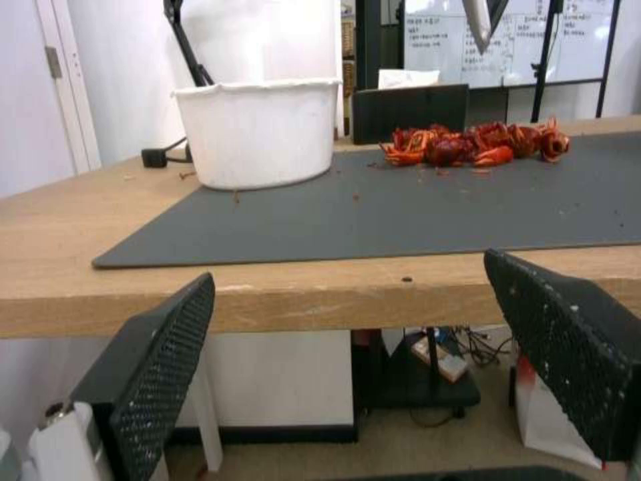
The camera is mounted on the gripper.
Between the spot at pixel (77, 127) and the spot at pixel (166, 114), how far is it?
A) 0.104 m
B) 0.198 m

B)

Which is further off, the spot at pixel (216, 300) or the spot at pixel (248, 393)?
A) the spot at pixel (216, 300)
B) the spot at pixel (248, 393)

B)

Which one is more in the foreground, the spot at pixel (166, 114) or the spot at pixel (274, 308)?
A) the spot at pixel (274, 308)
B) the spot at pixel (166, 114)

A)

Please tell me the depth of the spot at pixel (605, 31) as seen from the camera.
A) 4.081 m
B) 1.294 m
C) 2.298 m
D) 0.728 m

C)

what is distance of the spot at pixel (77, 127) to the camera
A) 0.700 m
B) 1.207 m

A)

